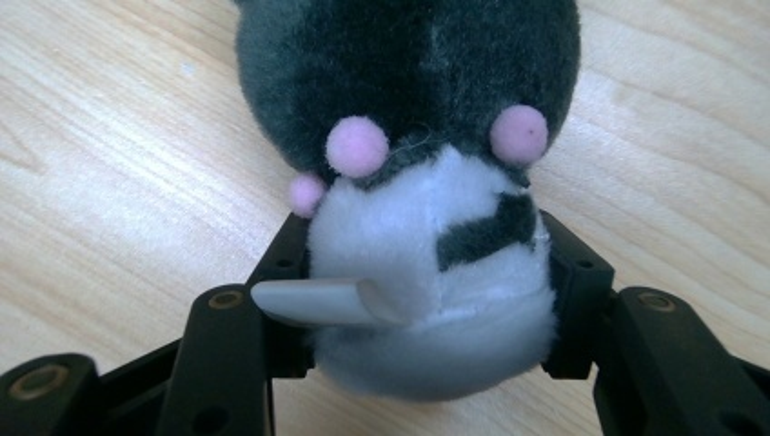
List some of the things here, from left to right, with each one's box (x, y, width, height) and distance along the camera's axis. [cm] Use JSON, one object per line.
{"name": "pink pom-pom", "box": [289, 173, 38, 45], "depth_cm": 9.8}
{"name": "pink pom-pom", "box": [327, 116, 62, 62], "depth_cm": 7.9}
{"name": "pink pom-pom", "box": [490, 105, 58, 60], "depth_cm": 7.9}

